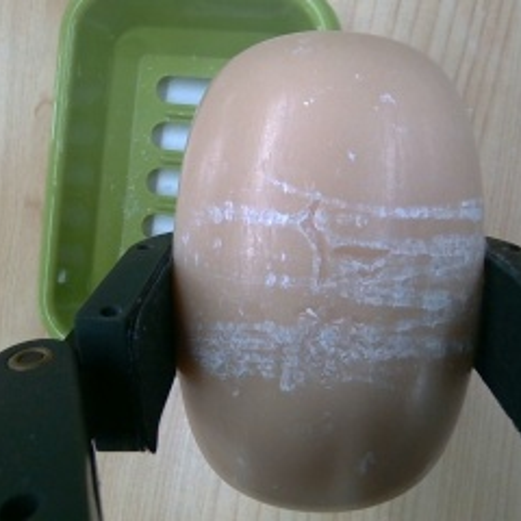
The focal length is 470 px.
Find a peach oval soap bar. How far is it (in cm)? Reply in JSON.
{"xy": [328, 239], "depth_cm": 7.4}
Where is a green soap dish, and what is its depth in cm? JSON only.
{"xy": [144, 48], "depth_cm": 16.7}
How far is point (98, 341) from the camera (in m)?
0.069
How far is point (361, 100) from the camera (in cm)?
7.4
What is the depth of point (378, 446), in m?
0.081
